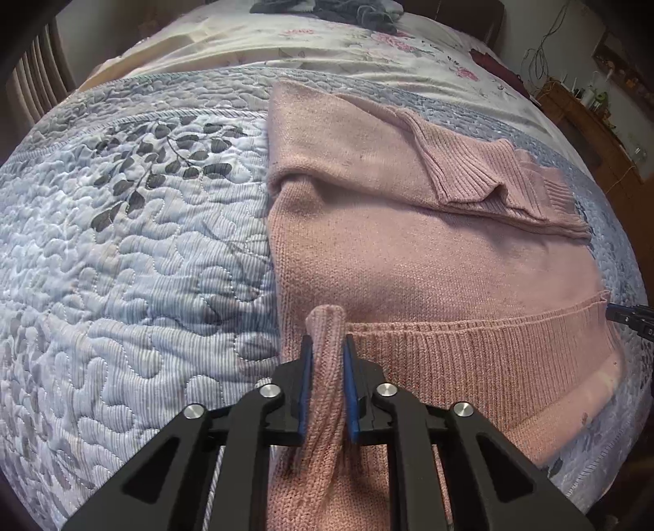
1. Which sits closer to the camera, the surface at (x=157, y=400) or the surface at (x=455, y=155), in this frame? Return JSON.
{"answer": "surface at (x=157, y=400)"}
2. Could you estimate how far the pink knit sweater at (x=429, y=261) is from the camera? Give it in centimetres. Return JSON.
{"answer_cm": 17.2}
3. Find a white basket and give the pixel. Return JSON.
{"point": null}
4. Find the distance between the blue-grey quilt at (x=122, y=266) and the camera. Give it in centimetres. Return JSON.
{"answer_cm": 12.4}
5. is the camera less than 30 cm away from the surface at (x=487, y=344)
Return JSON.
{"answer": true}
